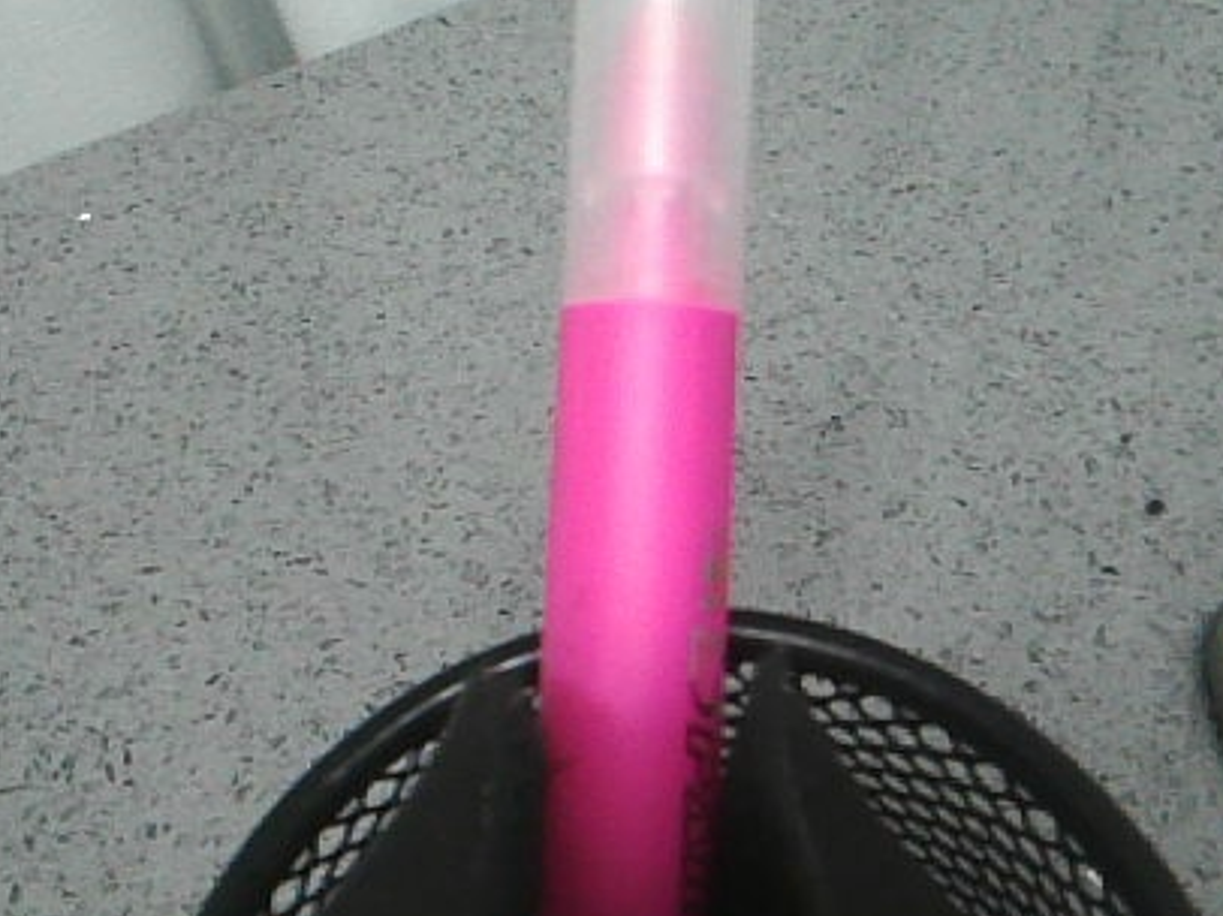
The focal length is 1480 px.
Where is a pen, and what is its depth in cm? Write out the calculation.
Location: (661, 70)
Endpoints: (554, 509), (731, 518)
Apparent size = sqrt((731 - 554)^2 + (518 - 509)^2) = 177 px
Actual size ≈ 1.2 cm
Distance from the camera = focal length * actual size / apparent size = 1480 * 1.2 / 177 = 10.0 cm
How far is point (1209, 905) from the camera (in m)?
0.220
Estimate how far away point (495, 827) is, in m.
0.088
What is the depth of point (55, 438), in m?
0.300
